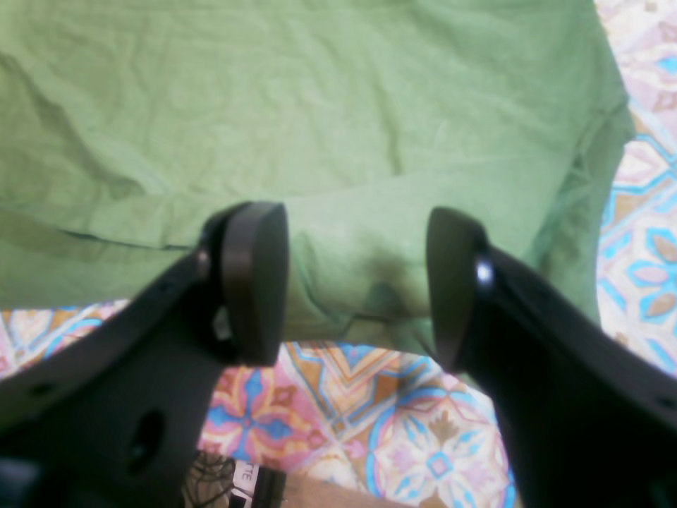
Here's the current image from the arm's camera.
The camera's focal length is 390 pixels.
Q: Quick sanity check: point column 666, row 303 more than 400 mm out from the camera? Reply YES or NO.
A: NO.
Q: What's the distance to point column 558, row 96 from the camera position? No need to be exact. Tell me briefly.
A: 242 mm.
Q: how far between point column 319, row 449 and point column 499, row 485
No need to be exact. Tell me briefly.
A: About 109 mm, straight-line.
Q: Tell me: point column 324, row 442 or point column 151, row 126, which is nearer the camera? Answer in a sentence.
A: Pretty sure it's point column 324, row 442.
